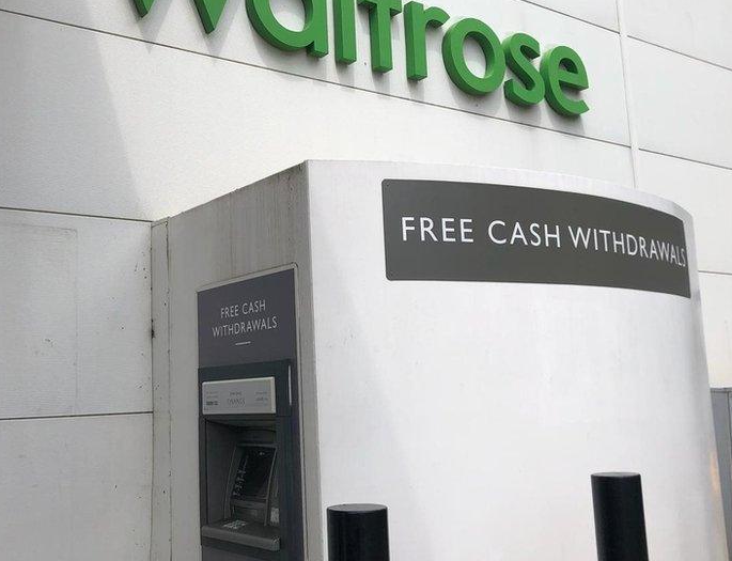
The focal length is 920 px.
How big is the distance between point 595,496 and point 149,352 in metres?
2.22

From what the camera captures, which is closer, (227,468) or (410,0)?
(227,468)

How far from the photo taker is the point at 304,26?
16.6ft

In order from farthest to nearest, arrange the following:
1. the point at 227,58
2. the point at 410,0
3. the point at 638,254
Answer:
the point at 410,0, the point at 227,58, the point at 638,254

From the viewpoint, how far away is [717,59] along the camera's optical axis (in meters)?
7.88

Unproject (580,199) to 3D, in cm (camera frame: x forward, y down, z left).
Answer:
(380, -33, -88)

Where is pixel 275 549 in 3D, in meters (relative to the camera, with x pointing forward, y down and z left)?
(3.20, 0.94, 0.32)

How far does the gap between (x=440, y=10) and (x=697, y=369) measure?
276 centimetres

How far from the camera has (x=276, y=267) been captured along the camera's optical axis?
335 centimetres

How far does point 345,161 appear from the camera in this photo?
3317mm

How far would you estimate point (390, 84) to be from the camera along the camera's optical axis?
5.46 metres

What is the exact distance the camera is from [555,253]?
366 centimetres

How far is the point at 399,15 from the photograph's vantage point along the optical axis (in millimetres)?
5576

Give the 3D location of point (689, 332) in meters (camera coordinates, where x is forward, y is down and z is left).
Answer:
(4.28, 0.24, -1.48)

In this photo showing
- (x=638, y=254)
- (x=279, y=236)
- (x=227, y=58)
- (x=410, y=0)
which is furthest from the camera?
(x=410, y=0)

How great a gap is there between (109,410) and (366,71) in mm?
2505

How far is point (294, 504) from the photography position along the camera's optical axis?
3180mm

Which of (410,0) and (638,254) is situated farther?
(410,0)

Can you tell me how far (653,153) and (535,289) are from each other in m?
3.92

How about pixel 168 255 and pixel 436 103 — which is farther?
pixel 436 103

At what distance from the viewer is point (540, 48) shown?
642 cm

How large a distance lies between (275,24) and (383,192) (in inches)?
74.9

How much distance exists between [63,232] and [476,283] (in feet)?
6.10
